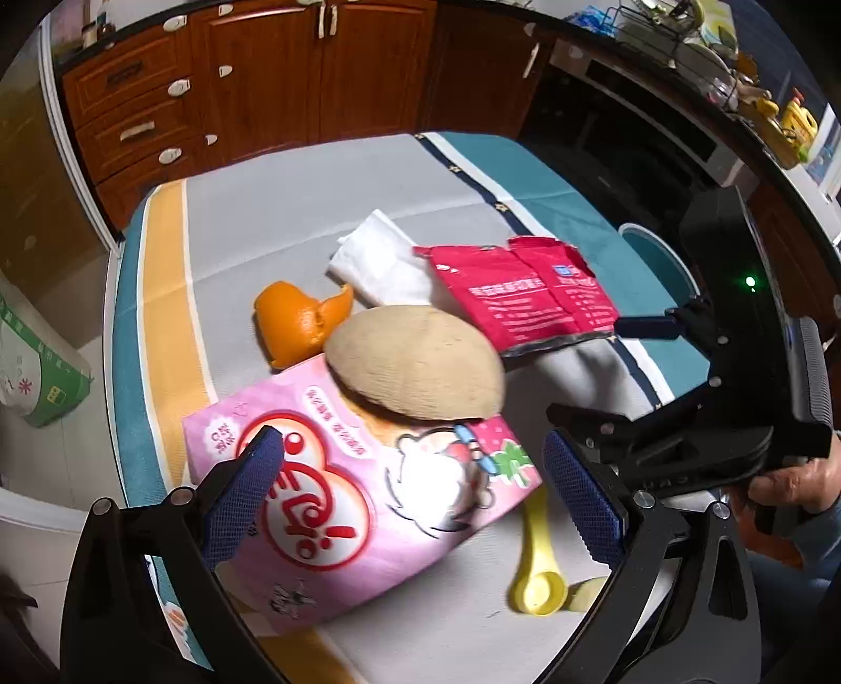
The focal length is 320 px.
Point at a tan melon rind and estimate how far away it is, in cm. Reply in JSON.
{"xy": [416, 363], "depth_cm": 13.2}
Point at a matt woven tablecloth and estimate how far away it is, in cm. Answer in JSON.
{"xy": [295, 211], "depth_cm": 27.0}
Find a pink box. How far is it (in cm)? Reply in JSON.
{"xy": [363, 505], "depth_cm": 12.1}
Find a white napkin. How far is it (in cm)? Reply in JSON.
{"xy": [379, 263], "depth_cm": 22.3}
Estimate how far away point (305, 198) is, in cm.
28.2
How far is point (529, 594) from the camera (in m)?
0.138
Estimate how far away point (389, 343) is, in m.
0.139
